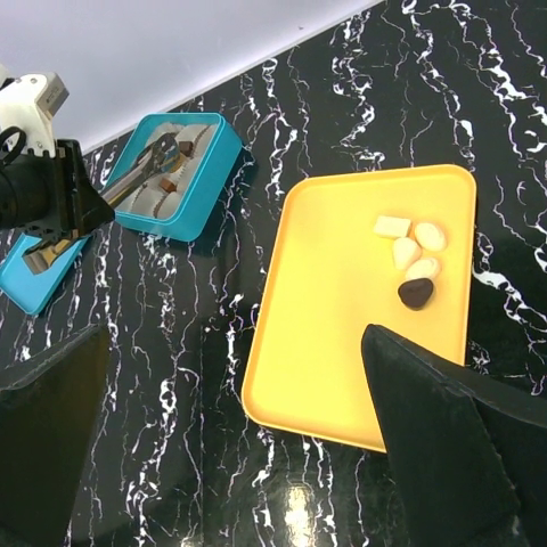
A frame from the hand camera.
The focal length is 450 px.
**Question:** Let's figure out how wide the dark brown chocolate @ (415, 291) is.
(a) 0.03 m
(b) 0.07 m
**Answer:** (a) 0.03 m

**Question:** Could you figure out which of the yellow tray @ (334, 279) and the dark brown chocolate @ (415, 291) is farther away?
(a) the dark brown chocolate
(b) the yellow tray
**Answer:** (b) the yellow tray

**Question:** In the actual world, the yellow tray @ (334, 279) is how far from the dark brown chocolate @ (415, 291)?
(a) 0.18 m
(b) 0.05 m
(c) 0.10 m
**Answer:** (c) 0.10 m

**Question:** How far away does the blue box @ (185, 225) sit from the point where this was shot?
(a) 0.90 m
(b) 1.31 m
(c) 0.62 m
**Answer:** (c) 0.62 m

